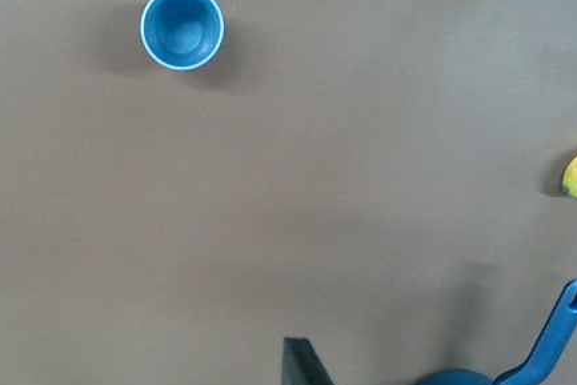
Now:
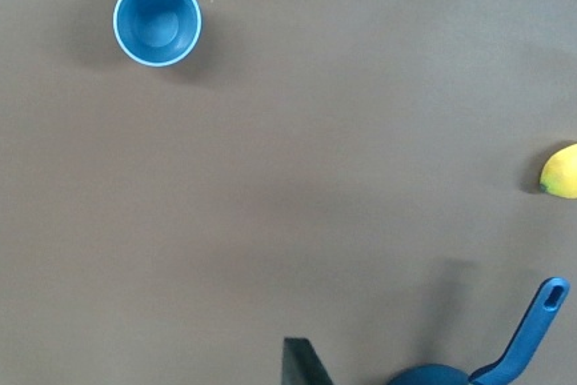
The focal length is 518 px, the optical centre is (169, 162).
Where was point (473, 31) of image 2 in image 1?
[491, 36]
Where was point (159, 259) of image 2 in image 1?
[182, 259]
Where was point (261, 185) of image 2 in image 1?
[283, 188]
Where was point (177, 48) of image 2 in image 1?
[201, 54]
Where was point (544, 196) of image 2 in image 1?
[566, 199]
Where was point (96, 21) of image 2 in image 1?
[124, 30]
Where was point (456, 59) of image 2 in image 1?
[474, 63]
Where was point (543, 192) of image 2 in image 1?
[565, 195]
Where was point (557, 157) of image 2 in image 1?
out of view
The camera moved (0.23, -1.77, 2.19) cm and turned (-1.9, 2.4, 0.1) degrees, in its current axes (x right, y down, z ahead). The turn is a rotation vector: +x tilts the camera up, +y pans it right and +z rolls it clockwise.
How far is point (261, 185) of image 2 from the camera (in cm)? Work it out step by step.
Match in image 1: (283, 188)
Lens distortion: small
With the camera's turn undone = (283, 188) rotated by (1.9, -2.4, -0.1) degrees = (260, 170)
Disparity in y = 170 - 185 = -15 px
Pixels from centre = 170 - 162 = 8 px
Depth = (focal length * move down - pixels from centre * move ahead) / disparity = (518 * (-1.77) - 8 * 2.19) / (-15) = (-916.86 - 17.52) / (-15) = -934.38 / (-15) = 62.3 cm
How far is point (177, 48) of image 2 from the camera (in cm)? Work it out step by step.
Match in image 1: (201, 54)
Lens distortion: small
With the camera's turn undone = (201, 54) rotated by (1.9, -2.4, -0.1) degrees = (179, 36)
Disparity in y = 36 - 48 = -12 px
Pixels from centre = 36 - 162 = -126 px
Depth = (focal length * move down - pixels from centre * move ahead) / disparity = (518 * (-1.77) - (-126) * 2.19) / (-12) = (-916.86 - (-275.94)) / (-12) = -640.92 / (-12) = 53.4 cm
